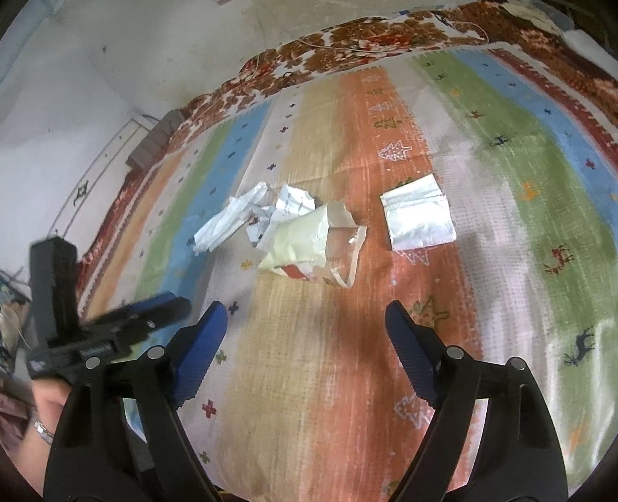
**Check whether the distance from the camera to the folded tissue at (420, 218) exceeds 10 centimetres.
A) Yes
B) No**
A)

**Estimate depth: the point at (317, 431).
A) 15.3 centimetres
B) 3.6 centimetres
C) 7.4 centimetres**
A)

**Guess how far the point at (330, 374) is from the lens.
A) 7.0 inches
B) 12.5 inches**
A)

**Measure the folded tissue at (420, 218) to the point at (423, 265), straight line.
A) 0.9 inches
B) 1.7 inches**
B)

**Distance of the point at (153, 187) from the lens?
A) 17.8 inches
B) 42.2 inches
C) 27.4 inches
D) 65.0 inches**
C)

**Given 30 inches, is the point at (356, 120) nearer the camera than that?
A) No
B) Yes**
B)

